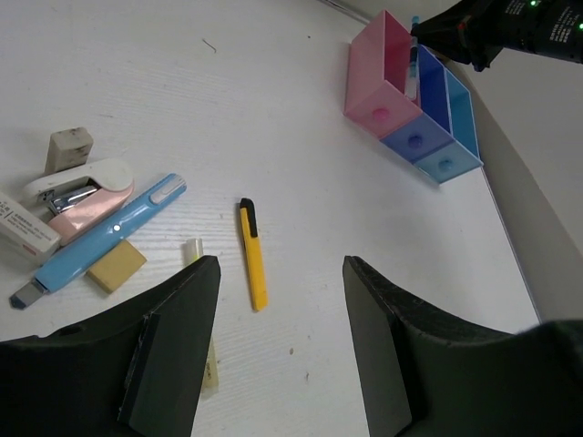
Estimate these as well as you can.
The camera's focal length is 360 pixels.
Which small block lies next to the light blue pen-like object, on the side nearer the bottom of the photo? The tan block
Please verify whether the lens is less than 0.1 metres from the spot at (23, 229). No.
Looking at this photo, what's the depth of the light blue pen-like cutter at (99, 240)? The camera is 0.245 metres from the light blue pen-like cutter at (99, 240).
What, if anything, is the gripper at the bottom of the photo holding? The gripper at the bottom of the photo is not holding anything.
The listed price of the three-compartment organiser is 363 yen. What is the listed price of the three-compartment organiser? The listed price of the three-compartment organiser is 363 yen.
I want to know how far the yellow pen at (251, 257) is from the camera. The depth is 0.317 metres.
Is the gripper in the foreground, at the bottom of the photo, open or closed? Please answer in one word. Open
